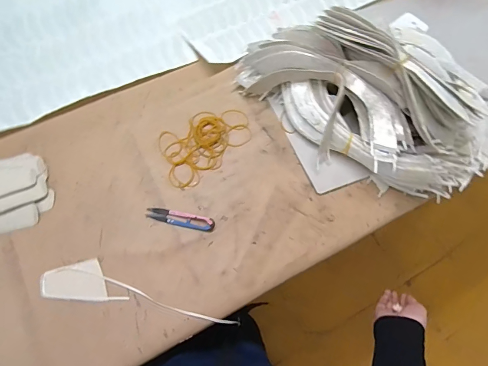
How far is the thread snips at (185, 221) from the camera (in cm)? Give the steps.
Edges: (146, 213), (214, 226)
Real size ≈ 10.1 cm
Apparent size = sqrt((214 - 146)^2 + (226 - 213)^2) = 69 px
Focal length ≈ 340 px
Distance from the camera = focal length * real size / apparent size = 340 * 10.1 / 69 = 49.8 cm
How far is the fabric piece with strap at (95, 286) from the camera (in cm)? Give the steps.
Edges: (40, 294), (234, 322)
Real size ≈ 26.7 cm
Apparent size = sqrt((234 - 40)^2 + (322 - 294)^2) = 196 px
Distance from the camera = focal length * real size / apparent size = 340 * 26.7 / 196 = 46.3 cm
